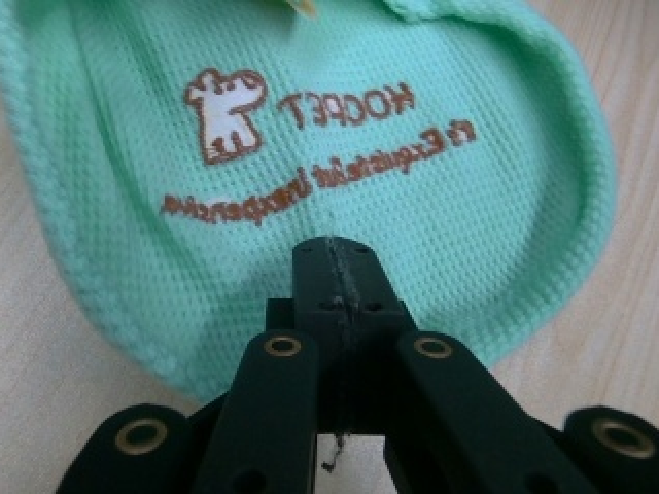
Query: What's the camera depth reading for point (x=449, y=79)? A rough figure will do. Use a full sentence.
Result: Point (x=449, y=79) is at a depth of 5 in.
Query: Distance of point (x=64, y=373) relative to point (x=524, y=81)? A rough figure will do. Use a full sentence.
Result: A straight line from point (x=524, y=81) to point (x=64, y=373) would be 6 in long.
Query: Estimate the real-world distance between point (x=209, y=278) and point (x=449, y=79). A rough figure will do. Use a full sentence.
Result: A straight line from point (x=209, y=278) to point (x=449, y=79) would be 3 in long.
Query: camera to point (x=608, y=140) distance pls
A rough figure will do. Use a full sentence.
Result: The image puts point (x=608, y=140) at a depth of 5 in.
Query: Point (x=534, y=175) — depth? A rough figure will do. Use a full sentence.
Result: Along the camera's viewing axis, point (x=534, y=175) is 5 in out.
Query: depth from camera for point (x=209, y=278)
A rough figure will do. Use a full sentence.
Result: Relative to the camera, point (x=209, y=278) sits at a depth of 4 in.
